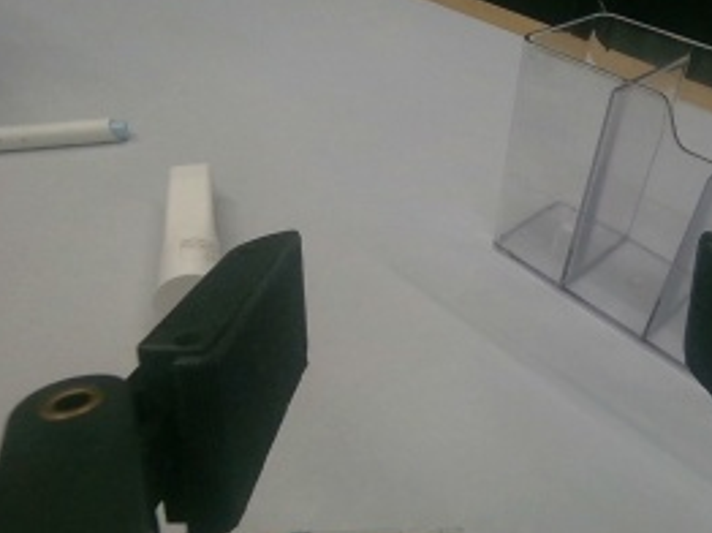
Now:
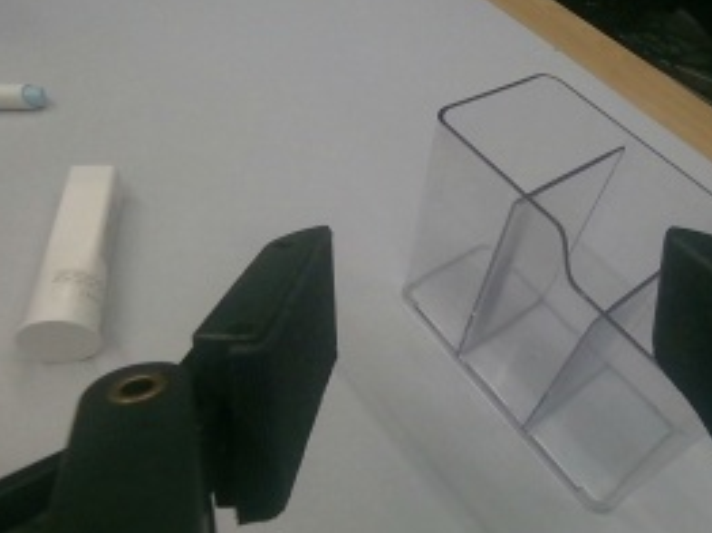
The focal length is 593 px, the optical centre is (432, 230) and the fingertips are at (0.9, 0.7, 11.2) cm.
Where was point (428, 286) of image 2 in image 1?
[516, 238]
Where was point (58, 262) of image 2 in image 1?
[179, 235]
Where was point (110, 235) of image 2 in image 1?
[216, 215]
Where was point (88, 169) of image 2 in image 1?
[186, 168]
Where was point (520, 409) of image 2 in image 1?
[634, 324]
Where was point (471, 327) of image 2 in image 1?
[571, 262]
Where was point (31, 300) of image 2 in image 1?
[160, 268]
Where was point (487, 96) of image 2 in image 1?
[561, 27]
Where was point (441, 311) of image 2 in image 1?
[535, 254]
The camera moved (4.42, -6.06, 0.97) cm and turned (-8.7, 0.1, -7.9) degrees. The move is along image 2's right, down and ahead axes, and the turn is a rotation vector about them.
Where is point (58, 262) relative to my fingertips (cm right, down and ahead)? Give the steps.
Same point in image 1: (179, 235)
Lens distortion: small
Without the rotation = (179, 235) rotated by (8.7, -0.1, 7.9) degrees = (182, 109)
Parallax in y = 109 - 262 = -153 px
Pixels from centre = 109 - 230 = -121 px
Depth = (focal length × move down - pixels from centre × move ahead) / parallax = (593 × (-6.06) - (-121) × 0.97) / (-153) = (-3593.58 - (-117.37)) / (-153) = -3476.21 / (-153) = 22.7 cm
Right of the camera = (x - centre x) × depth / focal length = (58 - 432) × 22.7 / 593 = -14.3 cm
Down from the camera = (y - centre y) × depth / focal length = (262 - 230) × 22.7 / 593 = 1.2 cm
Offset = (right, down, depth) - fingertips = (-14.3, 1.2, 22.7) - (0.9, 0.7, 11.2) = (-15.2, 0.5, 11.5) cm
Would closing now pinch that exact spot? no
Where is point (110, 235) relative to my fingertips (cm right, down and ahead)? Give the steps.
Same point in image 1: (216, 215)
Lens distortion: small
Without the rotation = (216, 215) rotated by (8.7, -0.1, 7.9) degrees = (221, 94)
Parallax in y = 94 - 235 = -141 px
Pixels from centre = 94 - 230 = -136 px
Depth = (focal length × move down - pixels from centre × move ahead) / parallax = (593 × (-6.06) - (-136) × 0.97) / (-141) = (-3593.58 - (-131.92)) / (-141) = -3461.66 / (-141) = 24.6 cm
Right of the camera = (x - centre x) × depth / focal length = (110 - 432) × 24.6 / 593 = -13.4 cm
Down from the camera = (y - centre y) × depth / focal length = (235 - 230) × 24.6 / 593 = 0.2 cm
Offset = (right, down, depth) - fingertips = (-13.4, 0.2, 24.6) - (0.9, 0.7, 11.2) = (-14.3, -0.5, 13.4) cm
Would closing now pinch that exact spot? no
